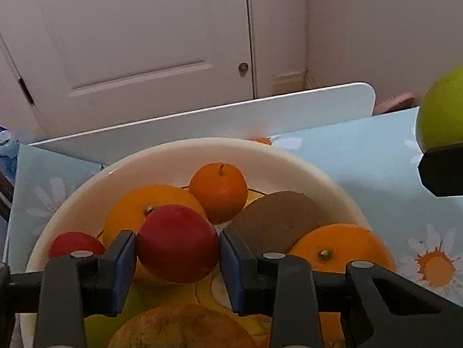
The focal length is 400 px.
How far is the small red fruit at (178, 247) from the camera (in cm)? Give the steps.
Physical size ≈ 3.0 cm
Opposite edges: (178, 205), (178, 283)
Size in the image = 283 - 205 = 78 px
Depth = focal length * physical size / size in the image = 400 * 3.0 / 78 = 15.4 cm
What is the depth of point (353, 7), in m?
0.877
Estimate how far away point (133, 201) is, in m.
0.224
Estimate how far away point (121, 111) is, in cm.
144.1
